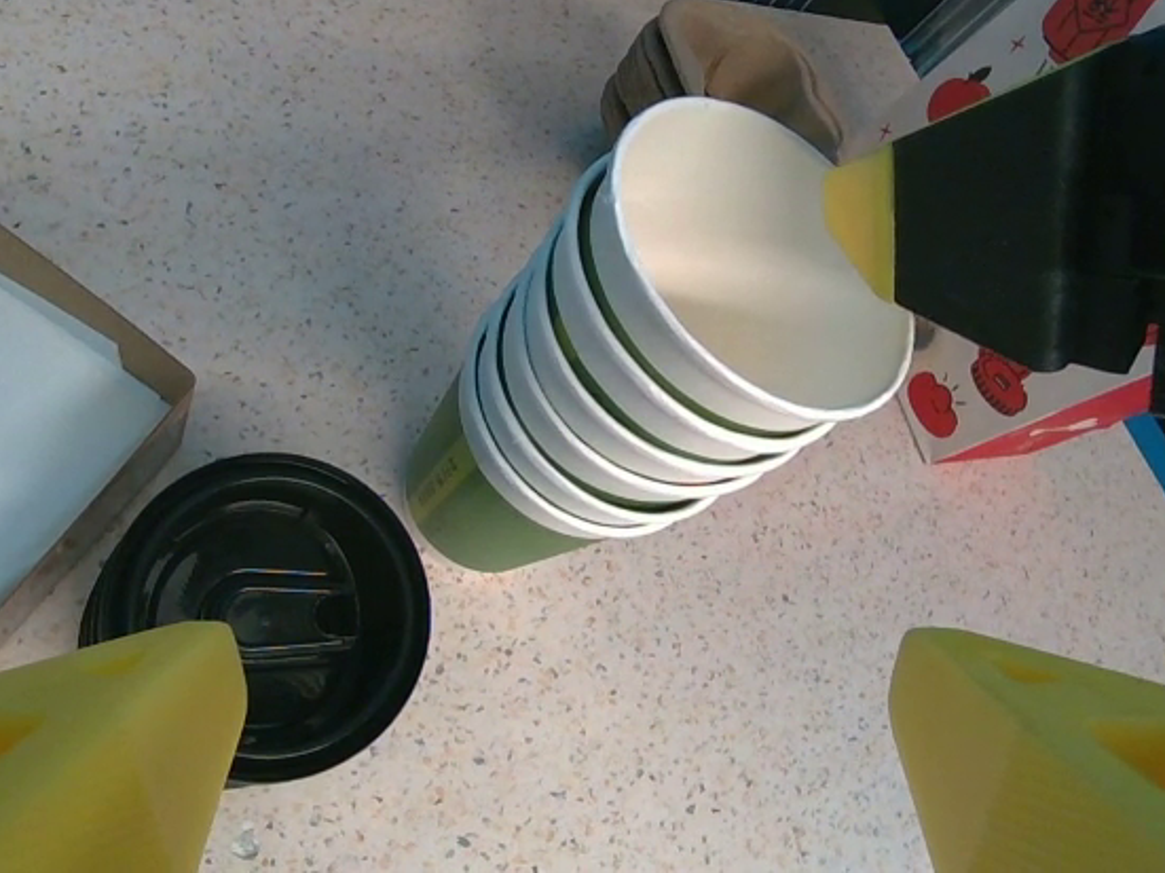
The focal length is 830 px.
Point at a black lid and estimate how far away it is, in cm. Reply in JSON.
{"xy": [269, 544], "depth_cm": 24.9}
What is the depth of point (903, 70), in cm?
70.7
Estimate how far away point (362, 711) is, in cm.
23.5
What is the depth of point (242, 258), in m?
0.347
